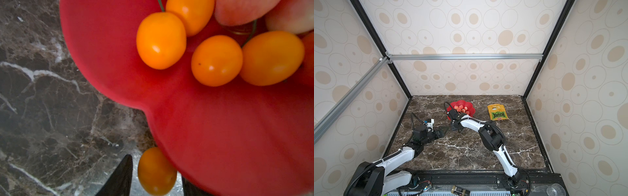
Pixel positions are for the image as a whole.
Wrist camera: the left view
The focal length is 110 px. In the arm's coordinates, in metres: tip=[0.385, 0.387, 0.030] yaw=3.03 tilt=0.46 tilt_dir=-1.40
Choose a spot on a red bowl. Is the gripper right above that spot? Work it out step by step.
Red bowl: pixel (221, 136)
Spot straight below the gripper: (157, 160)
Gap right in the image ≈ 0.043 m
Gap up in the image ≈ 0.028 m
Image right, in the arm's axes = (cos(yaw), sin(yaw)) = (cos(3.03), sin(3.03)) = (-0.994, 0.111)
Image up, in the arm's axes = (-sin(yaw), cos(yaw)) = (-0.111, -0.994)
Move = gap right × image right + gap up × image up = 0.043 × (-0.994, 0.111) + 0.028 × (-0.111, -0.994) = (-0.046, -0.023) m
New position = tip + move = (0.385, 0.387) + (-0.046, -0.023) = (0.339, 0.364) m
Distance to move = √((-0.046)² + (-0.023)²) = 0.051 m
Lined up (within 0.02 m)? 0.051 ≥ 0.02, so no
